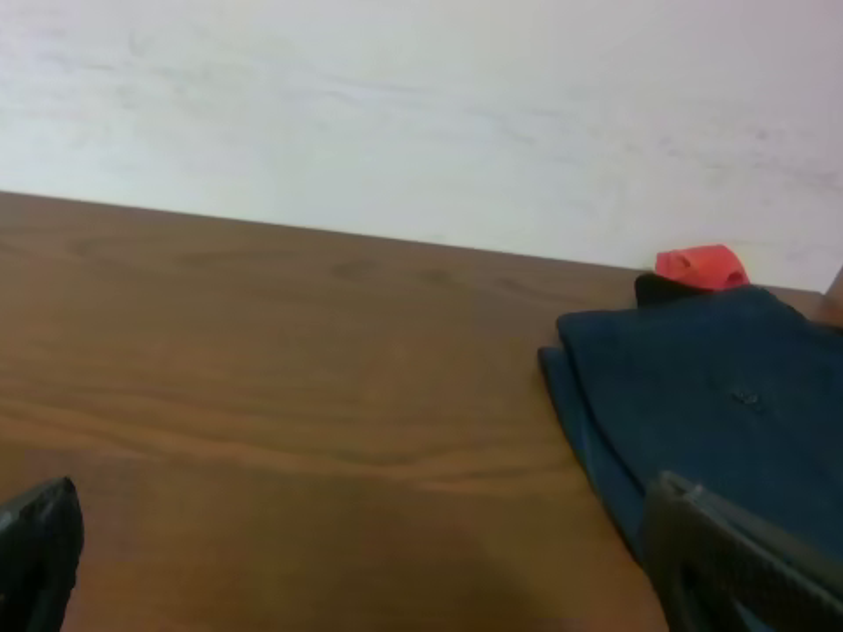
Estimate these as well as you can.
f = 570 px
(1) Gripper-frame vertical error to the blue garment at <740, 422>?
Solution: Down 13.4 cm
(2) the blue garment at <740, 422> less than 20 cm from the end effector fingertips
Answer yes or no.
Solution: No
